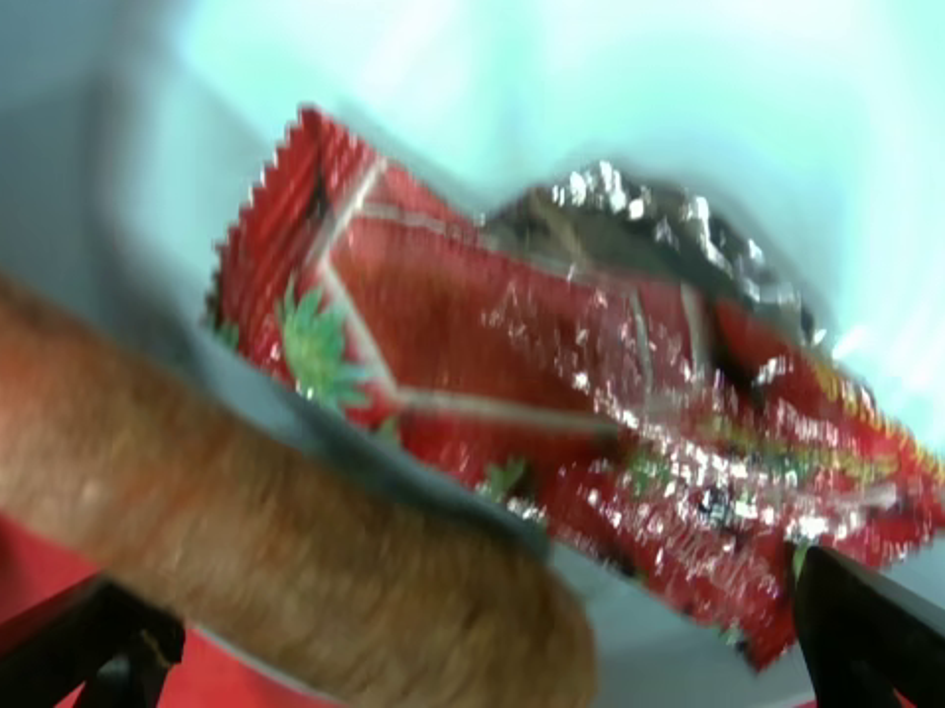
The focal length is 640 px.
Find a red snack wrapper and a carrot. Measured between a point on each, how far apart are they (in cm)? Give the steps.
Red snack wrapper: at (598, 391), depth ≈ 10.2 cm
Carrot: at (387, 602), depth ≈ 8.5 cm
Difference in the image plane ≈ 4.1 cm
Depth difference = 10.2 - 8.5 = 1.7 cm
Straight-line distance = √(difference in the image plane² + depth difference²) = √(4.1² + 1.7²) = 4.4 cm
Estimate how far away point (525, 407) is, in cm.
9.9
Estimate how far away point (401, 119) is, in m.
0.090
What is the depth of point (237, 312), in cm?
9.0
